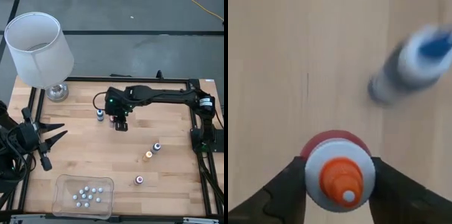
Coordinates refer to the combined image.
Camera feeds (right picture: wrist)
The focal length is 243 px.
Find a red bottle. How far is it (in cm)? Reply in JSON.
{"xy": [339, 173], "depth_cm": 8.2}
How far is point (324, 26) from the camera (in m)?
0.235
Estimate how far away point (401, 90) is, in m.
0.170
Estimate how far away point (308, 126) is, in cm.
23.2
